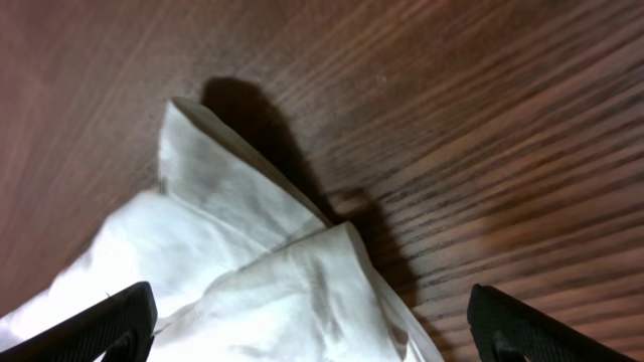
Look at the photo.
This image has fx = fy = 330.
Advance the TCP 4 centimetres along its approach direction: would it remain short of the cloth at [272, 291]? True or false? False
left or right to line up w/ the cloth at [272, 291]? Left
